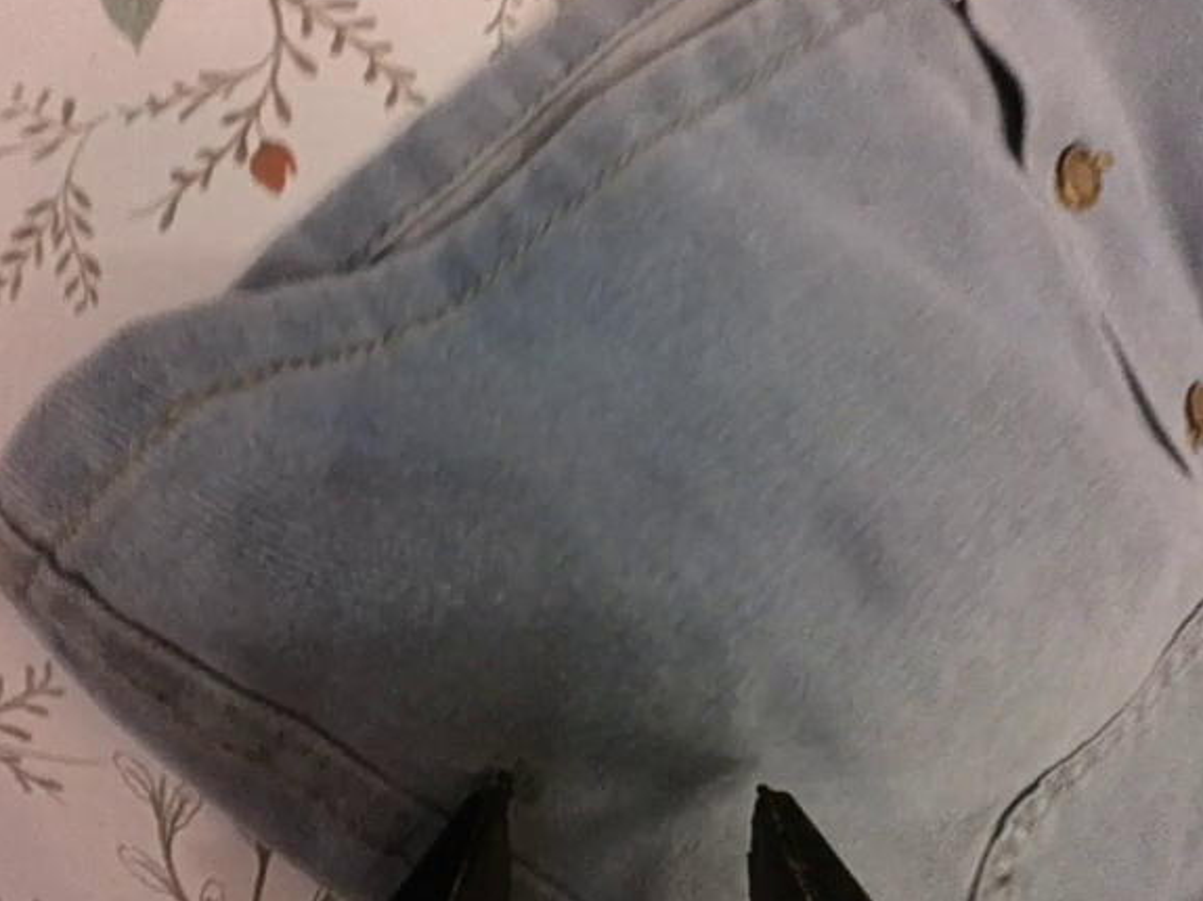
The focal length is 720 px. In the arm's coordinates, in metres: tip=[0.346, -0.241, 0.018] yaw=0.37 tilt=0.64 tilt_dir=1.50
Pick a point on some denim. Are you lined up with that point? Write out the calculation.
Denim: at (692, 434)
Going straight down, the gripper lands at: (610, 799)
Offset right in the picture ≈ 0.013 m
Offset up in the picture ≈ 0.057 m
Picture right, in the arm's axes = (cos(yaw), sin(yaw)) = (cos(0.37), sin(0.37)) = (0.932, 0.362)
Picture up, in the arm's axes = (-sin(yaw), cos(yaw)) = (-0.362, 0.932)
Move = offset right × picture right + offset up × picture up = 0.013 × (0.932, 0.362) + 0.057 × (-0.362, 0.932) = (-0.009, 0.058) m
Goal = tip + move = (0.346, -0.241) + (-0.009, 0.058) = (0.337, -0.183) m
Distance to move = √((-0.009)² + 0.058²) = 0.059 m
Lined up (within 0.02 m)? 0.059 ≥ 0.02, so no
